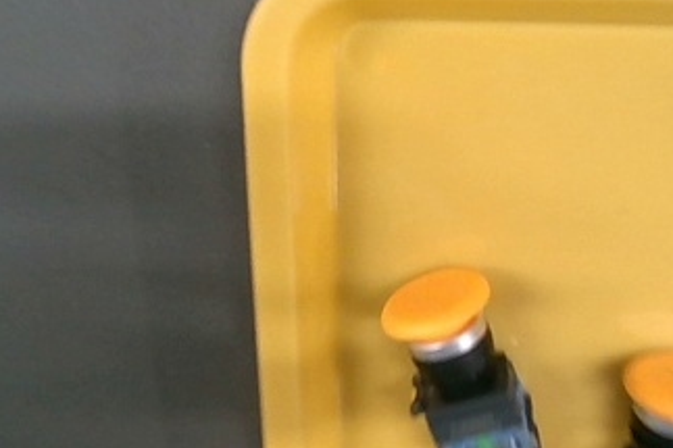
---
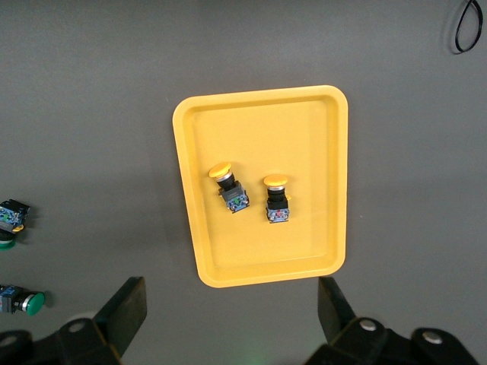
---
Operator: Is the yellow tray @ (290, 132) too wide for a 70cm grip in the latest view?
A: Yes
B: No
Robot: B: No
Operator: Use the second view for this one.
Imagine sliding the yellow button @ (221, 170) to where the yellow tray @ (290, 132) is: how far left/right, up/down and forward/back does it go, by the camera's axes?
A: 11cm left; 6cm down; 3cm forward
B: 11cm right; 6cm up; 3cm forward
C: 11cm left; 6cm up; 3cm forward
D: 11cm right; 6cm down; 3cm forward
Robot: B: 11cm right; 6cm up; 3cm forward
